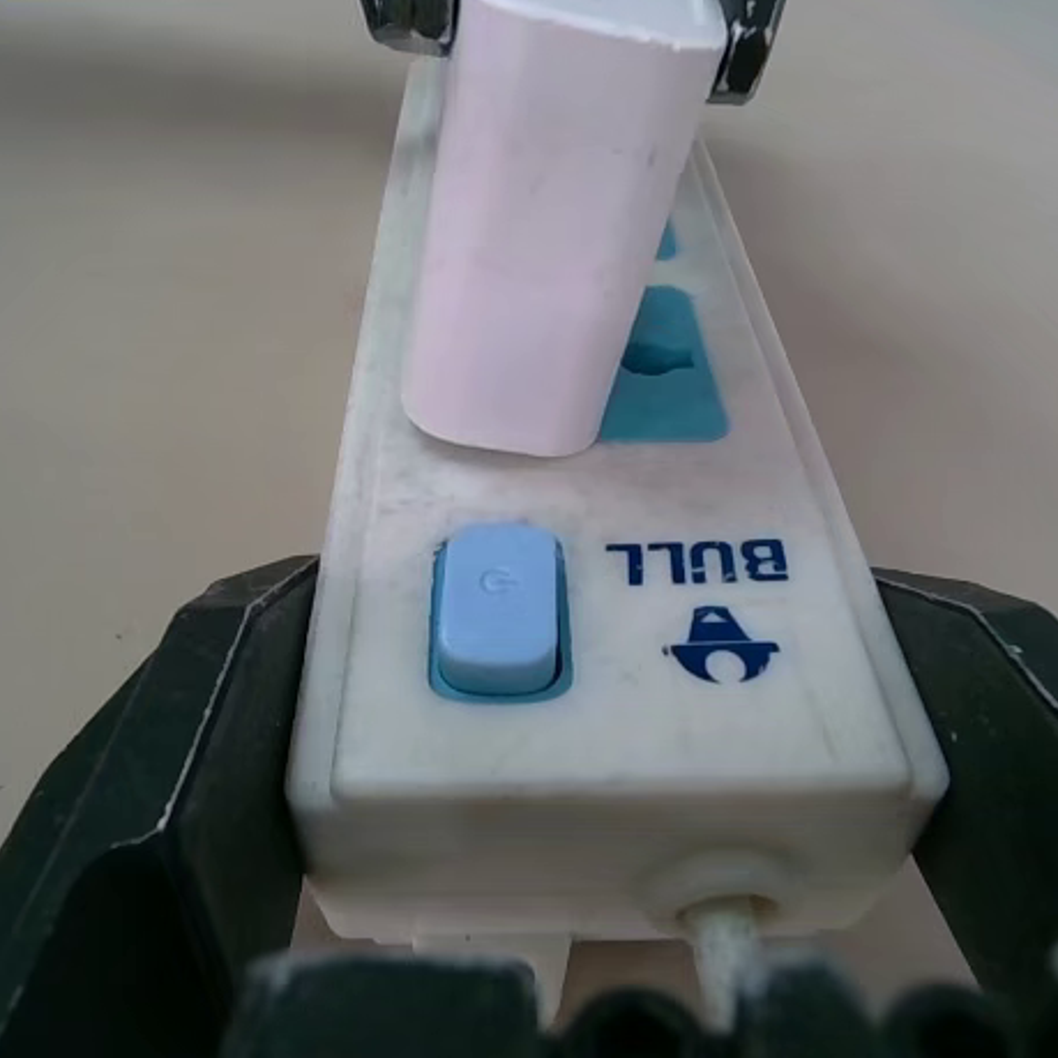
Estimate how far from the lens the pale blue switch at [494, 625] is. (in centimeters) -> 7.9 centimeters
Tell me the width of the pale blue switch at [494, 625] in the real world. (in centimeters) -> 1.1 centimeters
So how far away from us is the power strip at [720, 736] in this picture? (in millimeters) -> 76 millimeters
